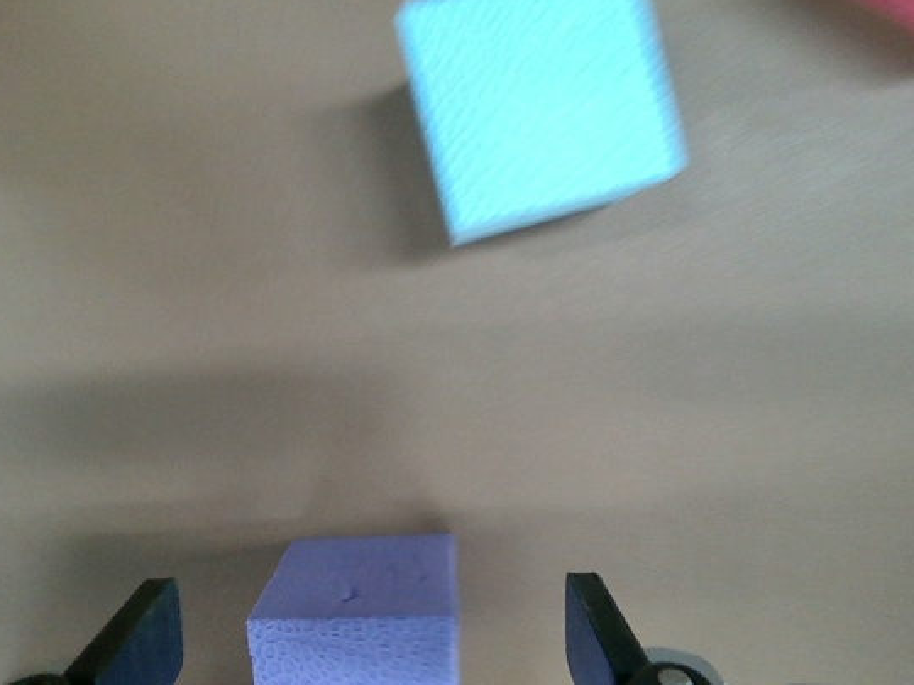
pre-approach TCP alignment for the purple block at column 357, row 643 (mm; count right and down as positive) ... (-5, 24)
